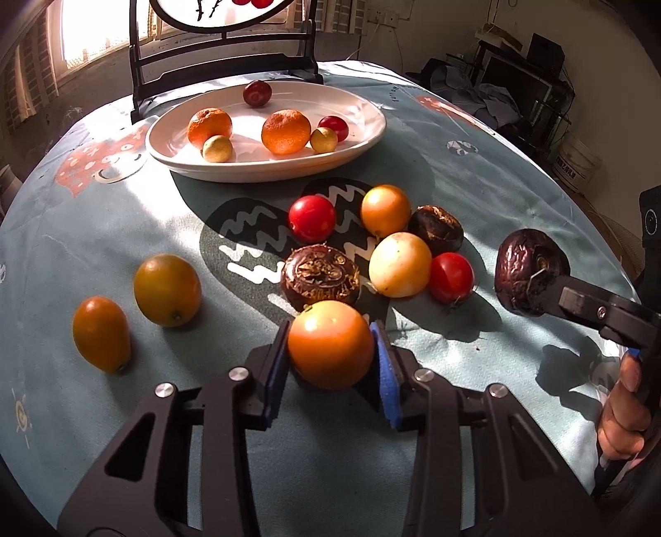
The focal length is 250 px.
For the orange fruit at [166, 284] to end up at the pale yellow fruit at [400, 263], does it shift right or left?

right

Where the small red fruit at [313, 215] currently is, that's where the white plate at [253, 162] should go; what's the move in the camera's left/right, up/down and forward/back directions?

4.0 cm to the right, 3.7 cm down and 0.0 cm back

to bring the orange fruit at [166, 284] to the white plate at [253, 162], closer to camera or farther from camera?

farther

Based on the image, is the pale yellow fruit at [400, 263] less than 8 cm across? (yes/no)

yes

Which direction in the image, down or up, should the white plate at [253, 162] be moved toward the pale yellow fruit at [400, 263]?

down

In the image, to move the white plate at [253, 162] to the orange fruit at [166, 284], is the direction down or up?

down

